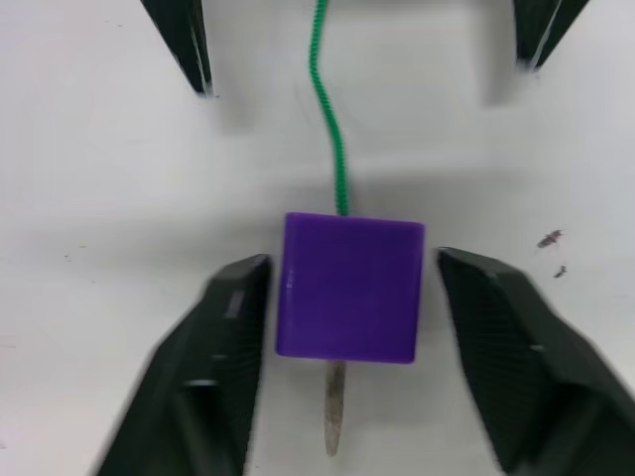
- So how far is the surface at 274,105 from the surface at 463,362?
- 82 mm
- So how far is the surface at 16,367 from the surface at 335,411?
- 83 mm
- So how far is the surface at 400,110 from the surface at 93,275?
- 94 mm
- Camera distance of the surface at 16,367?
- 99 mm
- I want to know how far the surface at 463,362 is from the camera.
- 89 mm
- Give the depth of the surface at 400,110 relative to the camera.
- 108 mm
